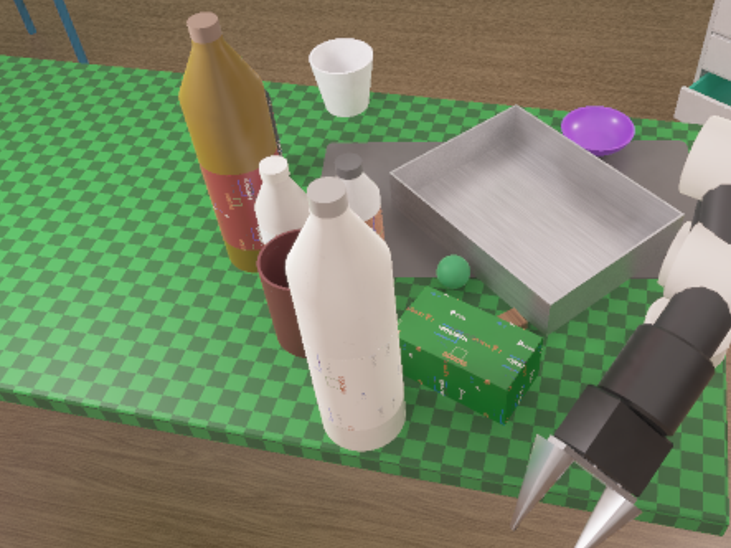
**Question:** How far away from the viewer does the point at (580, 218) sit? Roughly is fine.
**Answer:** About 100 cm.

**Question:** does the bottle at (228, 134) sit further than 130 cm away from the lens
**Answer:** no

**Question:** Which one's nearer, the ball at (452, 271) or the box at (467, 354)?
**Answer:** The box is closer.

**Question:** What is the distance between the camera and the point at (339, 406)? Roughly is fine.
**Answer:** I'd say 75 cm.

